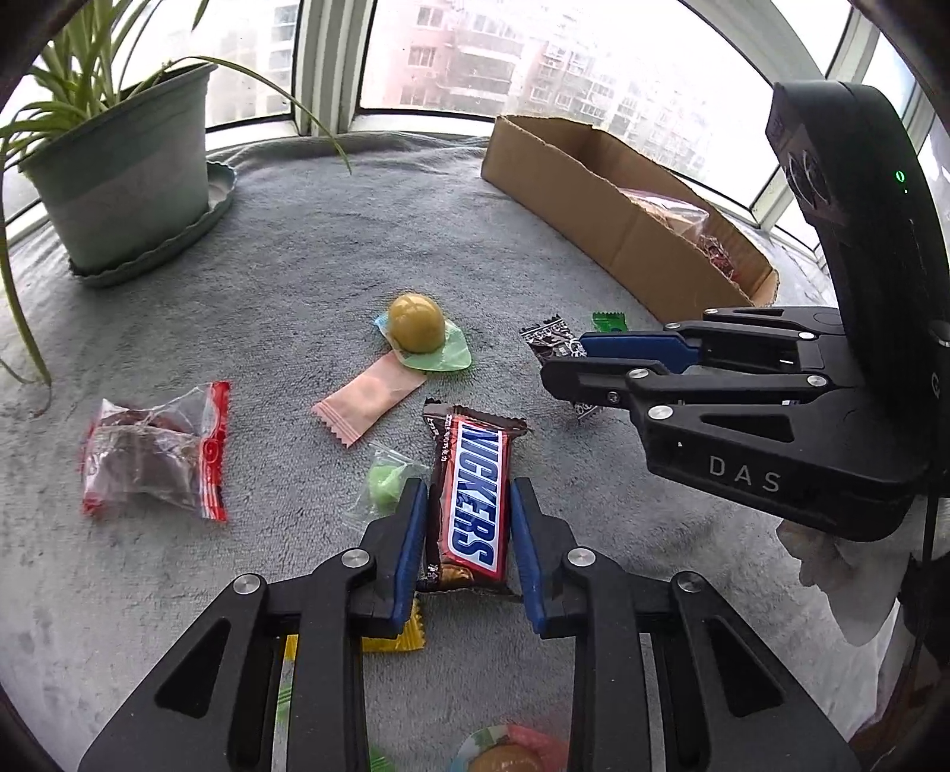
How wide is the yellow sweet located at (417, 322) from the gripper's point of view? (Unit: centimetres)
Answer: It's about 2.6 centimetres across.
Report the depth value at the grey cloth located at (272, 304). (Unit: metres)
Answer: The depth is 0.165 metres.
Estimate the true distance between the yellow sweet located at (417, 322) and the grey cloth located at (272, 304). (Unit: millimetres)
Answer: approx 80 millimetres
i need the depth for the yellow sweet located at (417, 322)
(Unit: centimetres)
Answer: 15.9 centimetres, roughly.
